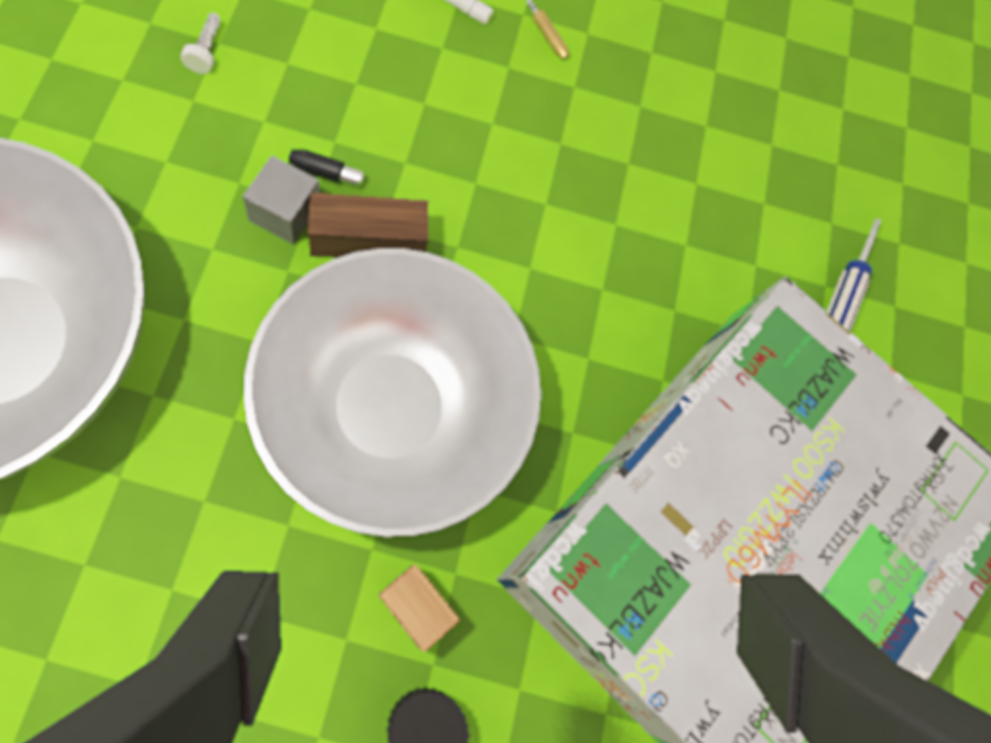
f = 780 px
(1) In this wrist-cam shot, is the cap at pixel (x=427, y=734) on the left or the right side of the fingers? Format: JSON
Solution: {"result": "left"}
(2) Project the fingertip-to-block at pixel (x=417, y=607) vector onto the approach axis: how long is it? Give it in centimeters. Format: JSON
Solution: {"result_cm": 21.9}
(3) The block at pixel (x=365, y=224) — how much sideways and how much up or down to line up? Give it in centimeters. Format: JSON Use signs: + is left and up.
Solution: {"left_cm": 6.0, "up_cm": 6.5}
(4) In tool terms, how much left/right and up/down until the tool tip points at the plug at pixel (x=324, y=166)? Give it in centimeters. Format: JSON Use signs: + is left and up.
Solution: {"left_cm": 8.9, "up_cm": 10.0}
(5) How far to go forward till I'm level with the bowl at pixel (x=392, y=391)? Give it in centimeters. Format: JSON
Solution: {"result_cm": 29.5}
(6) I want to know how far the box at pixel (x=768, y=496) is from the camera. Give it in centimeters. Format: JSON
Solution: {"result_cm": 38.7}
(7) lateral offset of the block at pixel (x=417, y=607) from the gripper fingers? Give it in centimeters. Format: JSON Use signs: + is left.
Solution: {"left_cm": 2.6}
